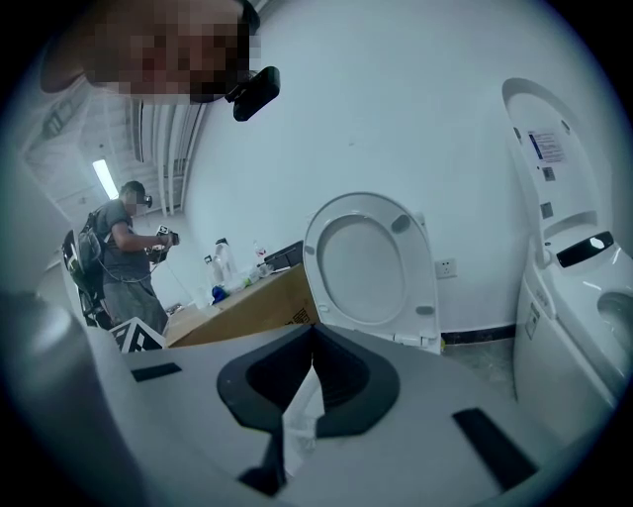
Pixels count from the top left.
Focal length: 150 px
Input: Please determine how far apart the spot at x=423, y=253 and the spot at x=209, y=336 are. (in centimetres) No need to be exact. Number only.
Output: 62
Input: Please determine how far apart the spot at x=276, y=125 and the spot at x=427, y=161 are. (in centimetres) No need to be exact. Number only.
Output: 81
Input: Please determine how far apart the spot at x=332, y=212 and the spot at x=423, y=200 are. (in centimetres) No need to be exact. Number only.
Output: 37
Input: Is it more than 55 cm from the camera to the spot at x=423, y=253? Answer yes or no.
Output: No.
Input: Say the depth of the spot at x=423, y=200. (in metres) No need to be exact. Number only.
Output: 0.46
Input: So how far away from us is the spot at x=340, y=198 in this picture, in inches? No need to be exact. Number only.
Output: 14
